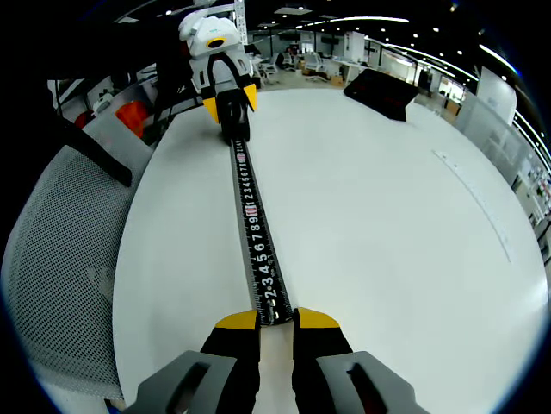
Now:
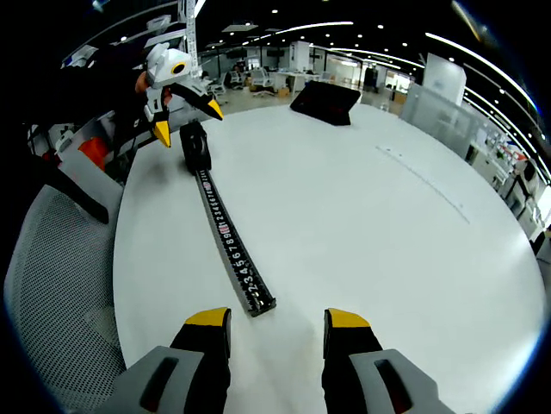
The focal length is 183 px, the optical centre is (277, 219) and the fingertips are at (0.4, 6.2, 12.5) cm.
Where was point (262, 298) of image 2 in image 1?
[279, 310]
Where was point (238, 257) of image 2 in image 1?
[260, 249]
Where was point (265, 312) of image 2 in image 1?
[278, 325]
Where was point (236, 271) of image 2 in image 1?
[254, 267]
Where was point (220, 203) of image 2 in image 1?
[253, 180]
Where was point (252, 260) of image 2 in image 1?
[277, 256]
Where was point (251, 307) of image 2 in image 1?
[263, 318]
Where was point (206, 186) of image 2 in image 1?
[239, 158]
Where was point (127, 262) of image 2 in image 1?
[139, 231]
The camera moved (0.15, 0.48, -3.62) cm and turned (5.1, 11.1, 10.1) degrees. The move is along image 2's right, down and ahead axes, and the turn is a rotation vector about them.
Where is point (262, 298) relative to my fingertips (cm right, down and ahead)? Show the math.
Same point in image 1: (279, 310)
Lens distortion: small
With the camera's turn undone = (279, 310) rotated by (-5.1, -11.1, -10.1) degrees = (261, 333)
Disparity in y = 333 - 298 = 35 px
Pixels from centre = 333 - 219 = 114 px
Depth = (focal length × move down - pixels from centre × move ahead) / disparity = (183 × 0.48 - 114 × (-3.62)) / 35 = (87.84 - (-412.68)) / 35 = 500.52 / 35 = 14.3 cm
Right of the camera ≈ -1.3 cm
Down from the camera ≈ 6.7 cm
Offset = (right, down, depth) - fingertips = (-1.3, 6.7, 14.3) - (0.4, 6.2, 12.5) = (-1.7, 0.5, 1.8) cm
Between the fingers? no
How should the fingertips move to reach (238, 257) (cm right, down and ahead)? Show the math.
Same point in image 1: (260, 249)
Lens distortion: small
With the camera's turn undone = (260, 249) rotated by (-5.1, -11.1, -10.1) degrees = (230, 273)
Disparity in y = 273 - 257 = 16 px
Pixels from centre = 273 - 219 = 54 px
Depth = (focal length × move down - pixels from centre × move ahead) / disparity = (183 × 0.48 - 54 × (-3.62)) / 16 = (87.84 - (-195.48)) / 16 = 283.32 / 16 = 17.7 cm
Right of the camera ≈ -3.9 cm
Down from the camera ≈ 3.8 cm
Offset = (right, down, depth) - fingertips = (-3.9, 3.8, 17.7) - (0.4, 6.2, 12.5) = (-4.3, -2.4, 5.2) cm
Between the fingers? no
